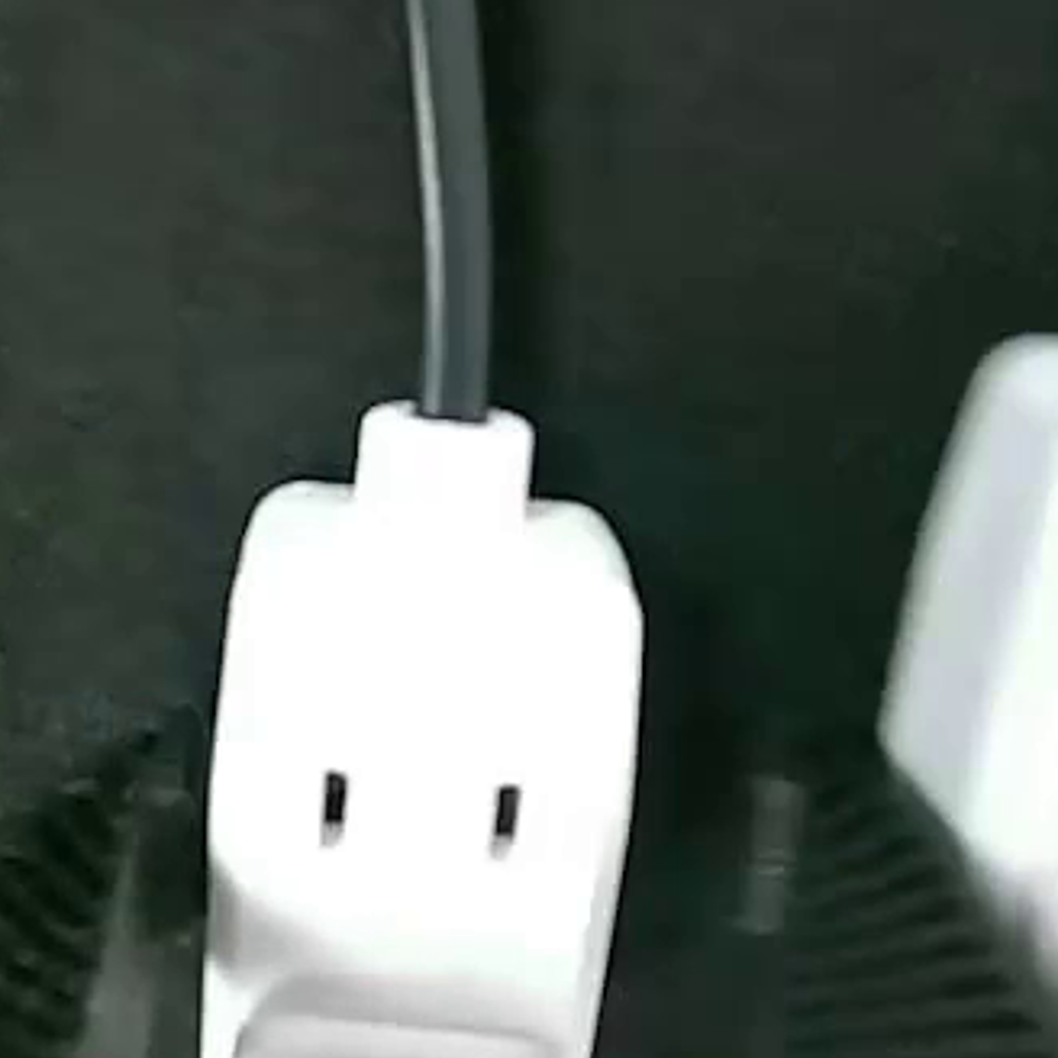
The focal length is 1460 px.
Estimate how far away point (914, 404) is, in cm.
11.8
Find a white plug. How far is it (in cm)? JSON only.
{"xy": [430, 666], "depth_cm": 9.8}
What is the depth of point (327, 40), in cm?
10.5
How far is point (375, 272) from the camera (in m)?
0.11
